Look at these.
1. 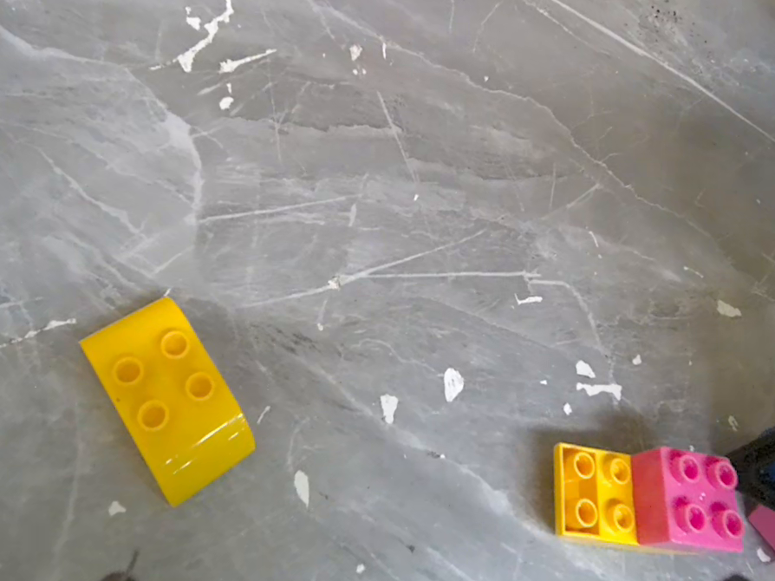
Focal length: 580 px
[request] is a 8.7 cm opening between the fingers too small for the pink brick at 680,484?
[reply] nope
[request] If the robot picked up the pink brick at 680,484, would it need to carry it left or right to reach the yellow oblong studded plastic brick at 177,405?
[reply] left
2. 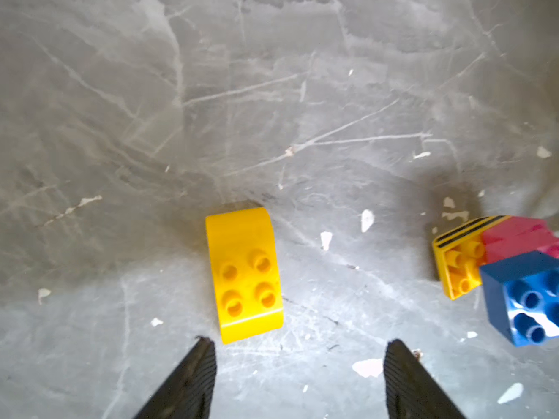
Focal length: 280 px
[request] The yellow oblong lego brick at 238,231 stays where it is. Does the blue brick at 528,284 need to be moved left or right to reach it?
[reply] left
